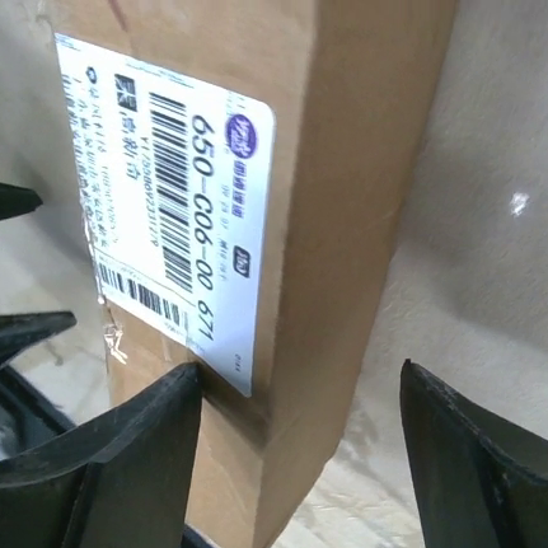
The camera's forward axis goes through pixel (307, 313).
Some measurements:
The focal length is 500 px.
Question: How far is the white label from the fingertips along the camera's axes (x right, y down, z forward)? Express x, y, z in centimeters as the signed offset from the fingertips to it.
Answer: (-2.8, -5.4, -4.2)

